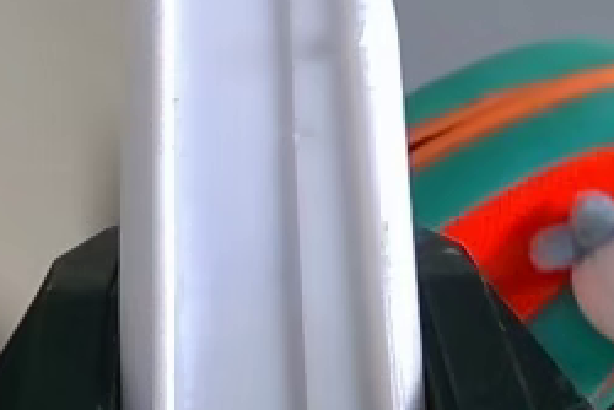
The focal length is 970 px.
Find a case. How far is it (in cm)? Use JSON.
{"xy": [271, 315], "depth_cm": 9.1}
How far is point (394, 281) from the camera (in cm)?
9.1
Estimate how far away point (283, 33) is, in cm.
10.0
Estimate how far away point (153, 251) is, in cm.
9.2
